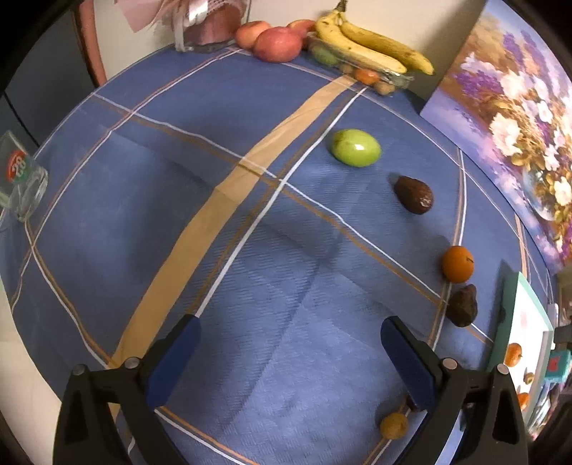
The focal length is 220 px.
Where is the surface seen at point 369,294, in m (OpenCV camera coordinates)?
(0.065, 0.035, 0.167)

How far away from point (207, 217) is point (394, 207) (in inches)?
6.83

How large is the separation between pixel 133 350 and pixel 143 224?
0.10 meters

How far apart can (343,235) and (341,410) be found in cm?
14.4

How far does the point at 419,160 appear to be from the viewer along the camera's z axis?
22.8 centimetres

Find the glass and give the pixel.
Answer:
(20, 186)

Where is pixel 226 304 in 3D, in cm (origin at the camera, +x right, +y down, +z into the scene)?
(-4.4, 3.8, 14.9)

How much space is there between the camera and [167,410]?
0.378ft

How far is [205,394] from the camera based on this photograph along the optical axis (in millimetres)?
126

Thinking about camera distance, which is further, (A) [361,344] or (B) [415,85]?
(B) [415,85]

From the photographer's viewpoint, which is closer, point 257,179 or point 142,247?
point 142,247

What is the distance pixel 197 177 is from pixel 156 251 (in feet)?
0.24

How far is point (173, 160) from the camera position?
0.575 feet

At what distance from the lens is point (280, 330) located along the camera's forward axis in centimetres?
15.0

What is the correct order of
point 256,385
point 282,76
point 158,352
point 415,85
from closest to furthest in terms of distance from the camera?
point 158,352 → point 256,385 → point 282,76 → point 415,85

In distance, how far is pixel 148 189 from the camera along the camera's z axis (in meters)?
0.16

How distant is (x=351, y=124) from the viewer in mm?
225

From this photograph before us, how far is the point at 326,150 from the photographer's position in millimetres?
204
